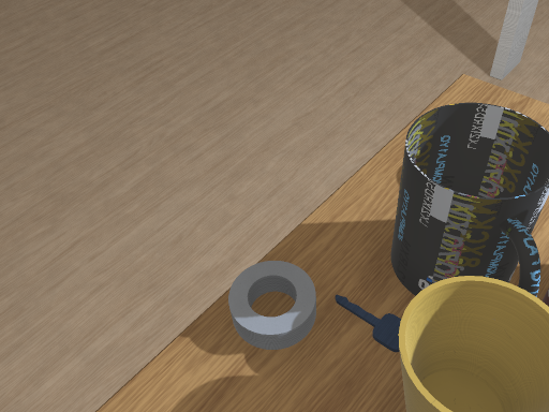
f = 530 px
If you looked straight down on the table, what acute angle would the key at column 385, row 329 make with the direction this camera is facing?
Approx. 45 degrees.

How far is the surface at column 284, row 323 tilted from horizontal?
Approx. 0 degrees.

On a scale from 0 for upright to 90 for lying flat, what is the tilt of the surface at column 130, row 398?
Approx. 90 degrees.

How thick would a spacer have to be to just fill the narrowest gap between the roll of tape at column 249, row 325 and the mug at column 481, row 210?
Approx. 60 mm.

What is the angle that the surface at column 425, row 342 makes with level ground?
Approx. 81 degrees.

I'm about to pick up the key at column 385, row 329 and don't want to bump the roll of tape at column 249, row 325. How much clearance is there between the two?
Approx. 14 mm.

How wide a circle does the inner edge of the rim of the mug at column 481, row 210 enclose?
Approx. 81 mm.

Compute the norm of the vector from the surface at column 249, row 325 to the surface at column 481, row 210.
Approx. 152 mm.

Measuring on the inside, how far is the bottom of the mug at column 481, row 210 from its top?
Approx. 102 mm.

